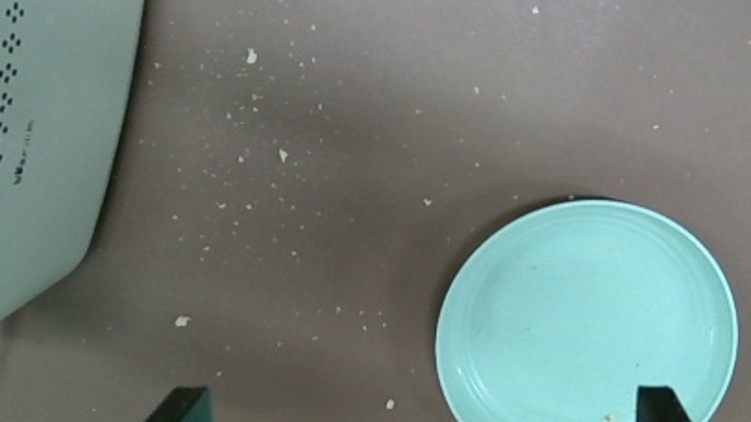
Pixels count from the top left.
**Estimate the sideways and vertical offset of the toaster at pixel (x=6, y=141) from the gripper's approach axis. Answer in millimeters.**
left by 199 millimeters and up by 43 millimeters

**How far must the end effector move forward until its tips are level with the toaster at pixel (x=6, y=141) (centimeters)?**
15.9 centimeters

